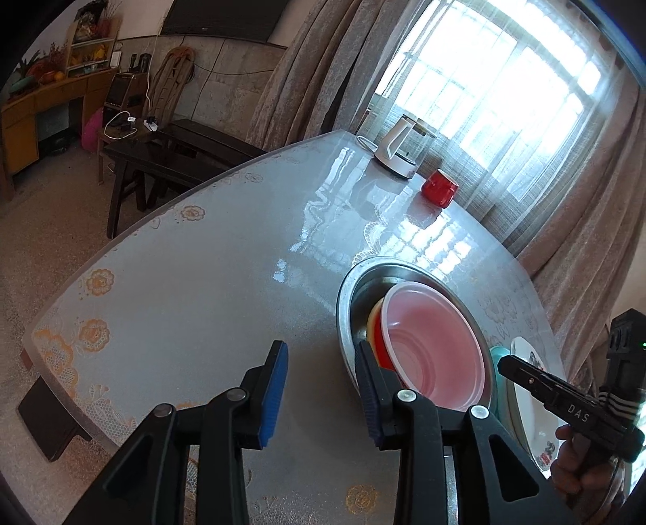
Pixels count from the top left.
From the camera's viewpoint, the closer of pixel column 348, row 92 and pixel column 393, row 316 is pixel column 393, row 316.
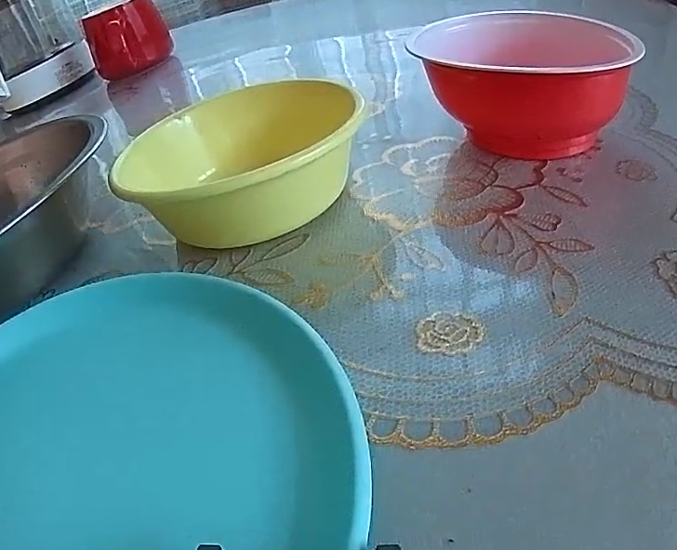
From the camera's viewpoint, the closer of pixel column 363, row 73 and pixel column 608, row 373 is pixel column 608, row 373.
